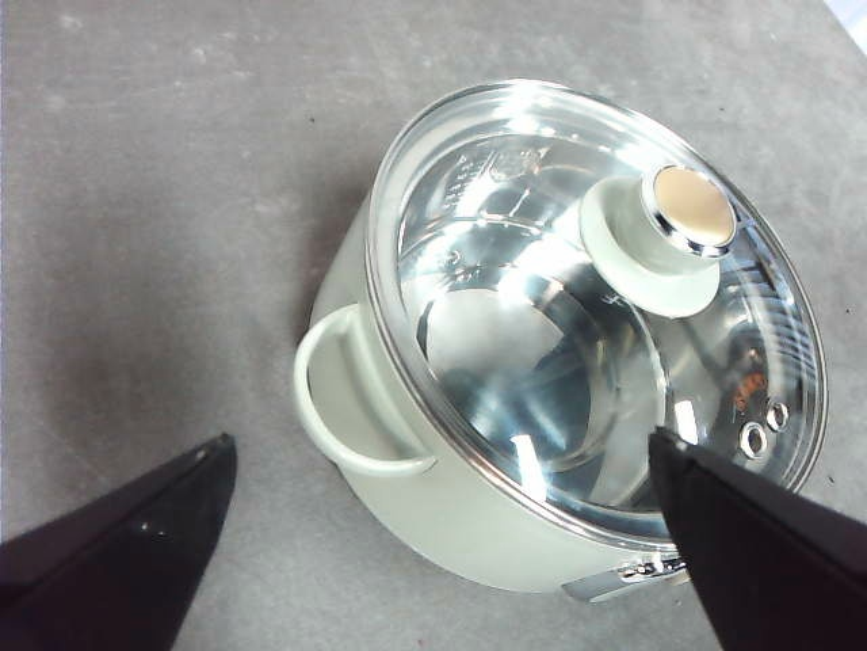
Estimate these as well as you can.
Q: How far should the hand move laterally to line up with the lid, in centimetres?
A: right 10.3
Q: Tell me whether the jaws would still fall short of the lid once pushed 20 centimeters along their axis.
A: Yes.
